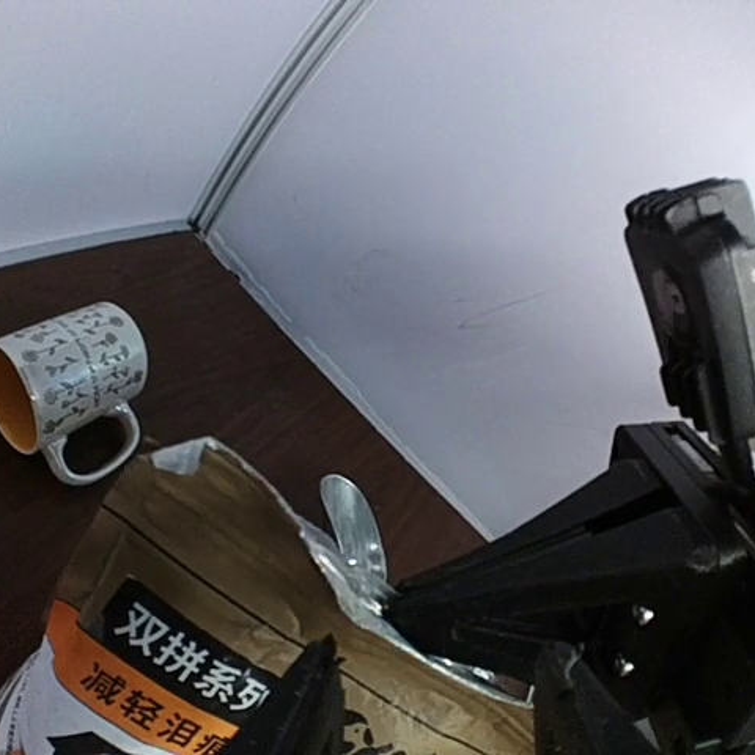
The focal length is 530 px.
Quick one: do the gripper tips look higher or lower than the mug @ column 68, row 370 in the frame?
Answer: Lower.
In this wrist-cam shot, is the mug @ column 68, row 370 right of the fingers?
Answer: no
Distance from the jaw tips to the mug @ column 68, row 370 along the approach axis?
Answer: 22.4 cm forward.
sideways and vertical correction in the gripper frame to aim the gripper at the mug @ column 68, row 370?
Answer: 25.8 cm left, 2.6 cm down.
